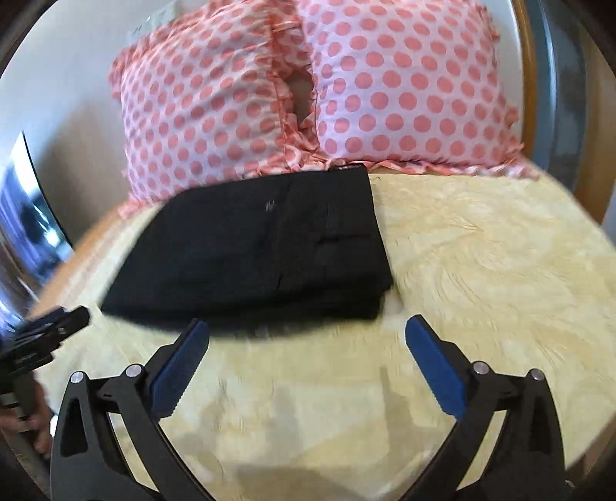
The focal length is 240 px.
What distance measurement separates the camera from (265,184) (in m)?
0.302

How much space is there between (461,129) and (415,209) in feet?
0.612

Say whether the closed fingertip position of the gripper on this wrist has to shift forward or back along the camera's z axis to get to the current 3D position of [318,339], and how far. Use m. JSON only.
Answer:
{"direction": "forward", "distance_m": 0.030}

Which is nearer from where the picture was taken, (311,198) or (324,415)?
(324,415)

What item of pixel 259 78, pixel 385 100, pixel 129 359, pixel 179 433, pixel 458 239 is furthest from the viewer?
pixel 259 78

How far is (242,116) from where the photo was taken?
36.1cm

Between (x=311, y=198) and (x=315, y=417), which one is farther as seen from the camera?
(x=311, y=198)

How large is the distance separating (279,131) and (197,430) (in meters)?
0.430

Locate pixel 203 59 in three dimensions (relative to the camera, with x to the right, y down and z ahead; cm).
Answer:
(-19.9, -36.5, 30.7)

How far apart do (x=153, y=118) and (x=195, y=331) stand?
0.495 meters

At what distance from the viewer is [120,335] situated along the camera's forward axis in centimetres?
18.4

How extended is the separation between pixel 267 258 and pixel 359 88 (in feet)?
0.974

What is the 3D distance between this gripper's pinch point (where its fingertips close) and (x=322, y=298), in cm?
2.6

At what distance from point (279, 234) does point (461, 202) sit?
0.232m

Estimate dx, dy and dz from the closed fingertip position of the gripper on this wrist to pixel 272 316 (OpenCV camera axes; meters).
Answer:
(-0.025, 0.009, 0.029)

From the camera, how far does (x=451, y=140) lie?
29.8cm

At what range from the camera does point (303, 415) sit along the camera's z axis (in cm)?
11.9

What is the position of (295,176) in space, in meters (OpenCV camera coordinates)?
(-0.017, -0.097, 0.301)

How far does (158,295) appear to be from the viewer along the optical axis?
179 mm

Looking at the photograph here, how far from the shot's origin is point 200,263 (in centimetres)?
21.2

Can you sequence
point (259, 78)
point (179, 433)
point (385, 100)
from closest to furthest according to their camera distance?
point (179, 433) → point (385, 100) → point (259, 78)

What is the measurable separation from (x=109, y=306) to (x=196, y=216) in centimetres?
16.5

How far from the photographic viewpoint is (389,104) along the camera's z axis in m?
0.295

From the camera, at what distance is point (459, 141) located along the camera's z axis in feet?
0.966

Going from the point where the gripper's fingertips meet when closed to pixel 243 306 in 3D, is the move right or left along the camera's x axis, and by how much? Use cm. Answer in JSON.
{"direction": "left", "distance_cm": 4.7}

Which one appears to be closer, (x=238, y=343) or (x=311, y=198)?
(x=238, y=343)

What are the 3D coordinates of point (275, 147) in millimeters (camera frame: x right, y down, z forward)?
(-57, -182, 386)
